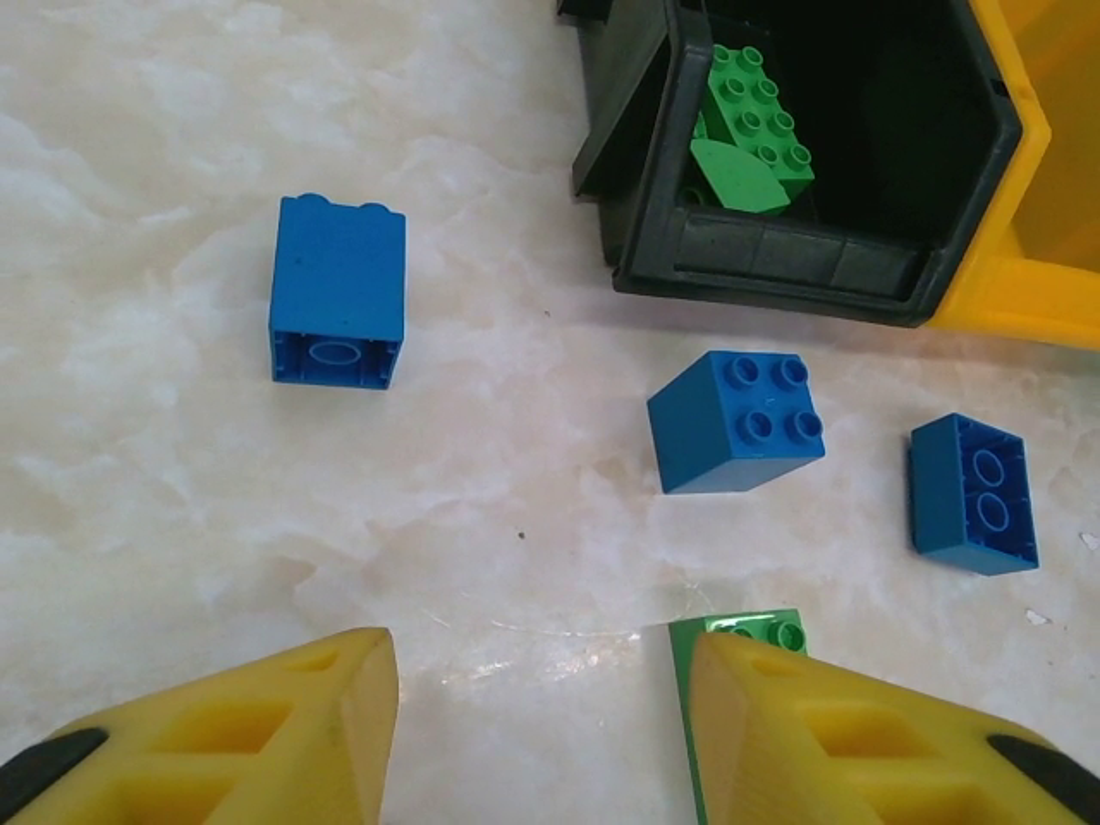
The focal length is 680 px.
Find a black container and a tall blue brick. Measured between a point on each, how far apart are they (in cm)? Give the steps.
Black container: at (891, 86), depth ≈ 24.7 cm
Tall blue brick: at (968, 464), depth ≈ 23.1 cm
Difference across the image ≈ 14.0 cm
Depth difference = 24.7 − 23.1 = 1.6 cm
Total distance = √(difference across the image² + depth difference²) = √(14.0² + 1.6²) = 14.1 cm
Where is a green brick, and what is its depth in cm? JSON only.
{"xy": [743, 112], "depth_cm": 25.0}
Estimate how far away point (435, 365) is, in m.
0.203
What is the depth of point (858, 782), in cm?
5.7
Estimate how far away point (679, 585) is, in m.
0.202
